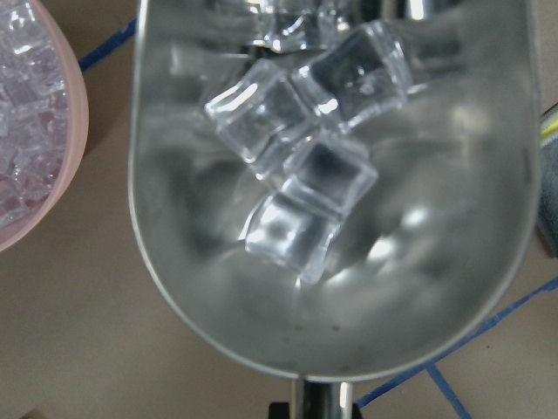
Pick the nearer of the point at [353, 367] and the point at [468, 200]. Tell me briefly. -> The point at [353, 367] is nearer the lens.
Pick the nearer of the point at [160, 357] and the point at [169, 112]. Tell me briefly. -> The point at [169, 112] is nearer the lens.
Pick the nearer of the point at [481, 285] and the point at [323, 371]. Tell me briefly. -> The point at [323, 371] is nearer the lens.
